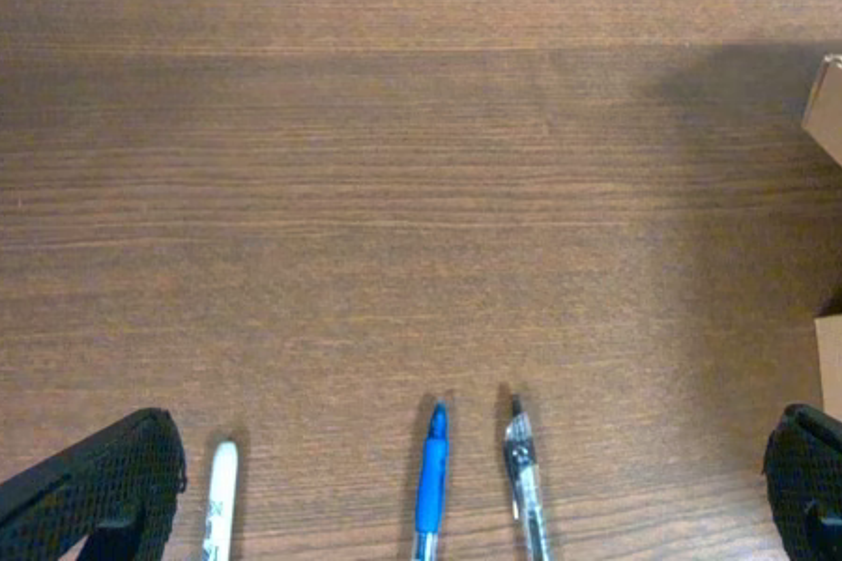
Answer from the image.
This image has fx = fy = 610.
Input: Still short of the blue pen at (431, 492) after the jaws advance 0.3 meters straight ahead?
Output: Nope.
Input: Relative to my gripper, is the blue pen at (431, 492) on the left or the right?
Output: Going by the photo, left.
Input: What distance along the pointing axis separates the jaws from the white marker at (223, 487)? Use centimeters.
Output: The white marker at (223, 487) is 12.4 centimeters ahead.
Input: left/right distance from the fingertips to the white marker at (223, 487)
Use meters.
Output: 0.120 meters left, roughly.
